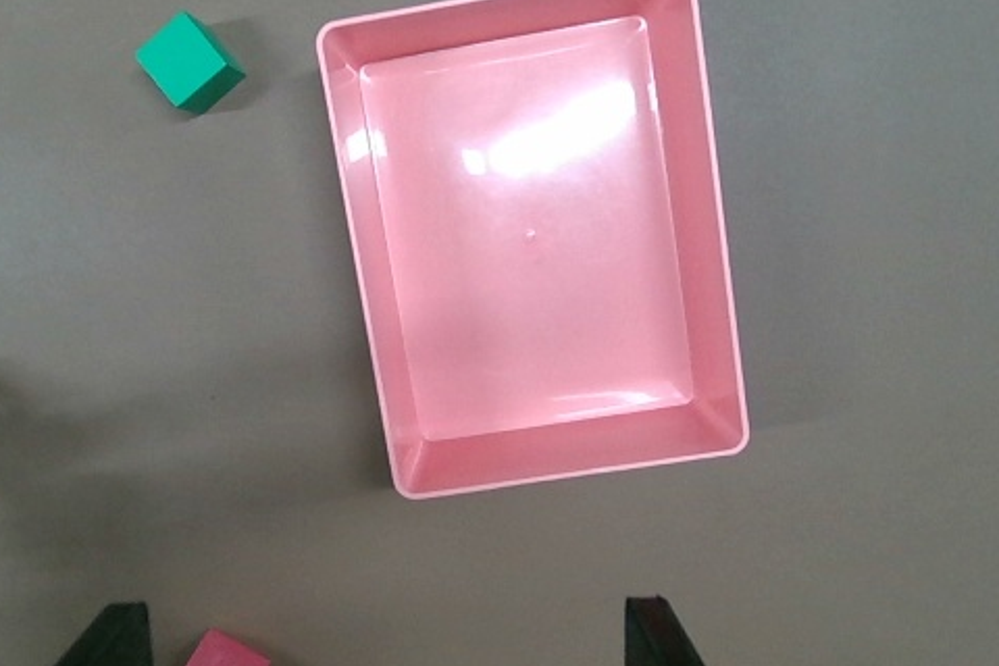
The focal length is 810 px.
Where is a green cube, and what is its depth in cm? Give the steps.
Position in the image: (184, 59)
Opposite edges: (160, 90), (218, 39)
Span in the image = √((218 - 160)² + (90 - 39)²) = 77 px
Physical span ≈ 5.5 cm
Distance from the camera = focal length × physical span / span in the image = 810 × 5.5 / 77 = 57.9 cm
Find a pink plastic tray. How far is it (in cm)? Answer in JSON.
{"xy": [527, 138], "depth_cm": 60.8}
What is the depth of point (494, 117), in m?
0.607
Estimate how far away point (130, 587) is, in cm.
68.2
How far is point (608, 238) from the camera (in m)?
0.616
